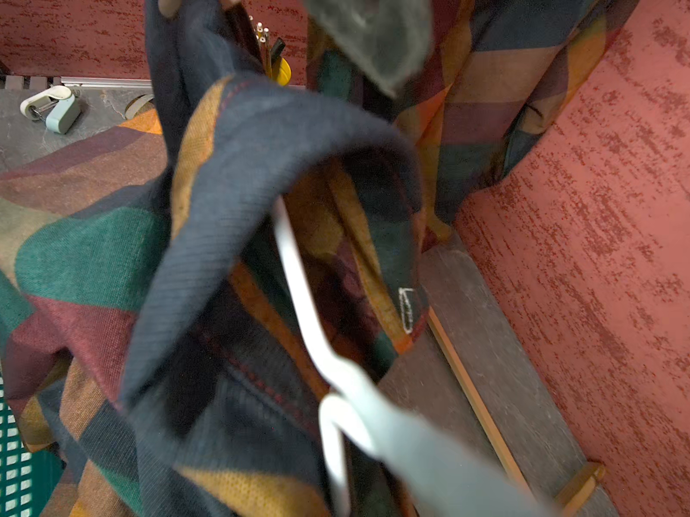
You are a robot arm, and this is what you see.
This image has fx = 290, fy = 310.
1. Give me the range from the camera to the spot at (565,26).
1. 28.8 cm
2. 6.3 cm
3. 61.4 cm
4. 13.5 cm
1
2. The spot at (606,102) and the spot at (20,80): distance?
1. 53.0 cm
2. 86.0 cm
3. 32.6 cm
2
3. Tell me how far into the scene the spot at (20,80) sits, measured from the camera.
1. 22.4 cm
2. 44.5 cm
2
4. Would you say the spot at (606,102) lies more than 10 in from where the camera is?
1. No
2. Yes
2
